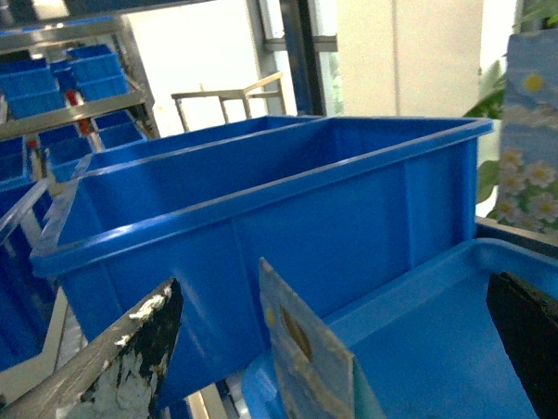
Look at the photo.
Moving straight along its axis, the tool tip reaches the level of the flower gift bag near 554,104 after 229 mm.
Measured from the fingertips, the large blue bin near 361,198 is 297 mm away.
The side-to-side move that centers the gripper on the flower gift bag near 554,104 is 196 mm to the right.
